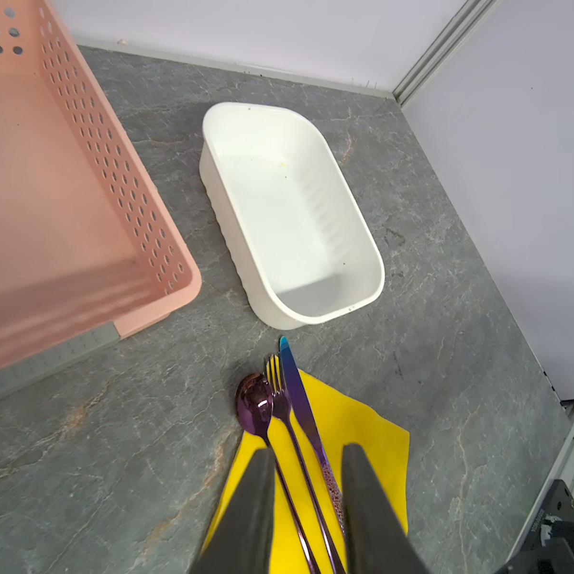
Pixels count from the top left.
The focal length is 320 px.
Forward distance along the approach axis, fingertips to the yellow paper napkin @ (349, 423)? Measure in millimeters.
roughly 187 millimeters
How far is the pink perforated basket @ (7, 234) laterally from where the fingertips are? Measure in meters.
0.233 meters left
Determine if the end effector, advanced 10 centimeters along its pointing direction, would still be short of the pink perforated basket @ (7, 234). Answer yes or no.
yes
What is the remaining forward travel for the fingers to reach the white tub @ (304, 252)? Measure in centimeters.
roughly 32.3 centimeters
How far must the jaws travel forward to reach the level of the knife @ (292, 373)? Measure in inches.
roughly 7.9 inches
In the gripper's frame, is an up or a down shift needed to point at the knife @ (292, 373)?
down
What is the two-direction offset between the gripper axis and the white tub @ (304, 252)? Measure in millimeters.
7 millimeters right / 65 millimeters down
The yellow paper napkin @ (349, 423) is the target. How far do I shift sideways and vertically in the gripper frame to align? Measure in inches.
2.1 inches right / 7.8 inches down
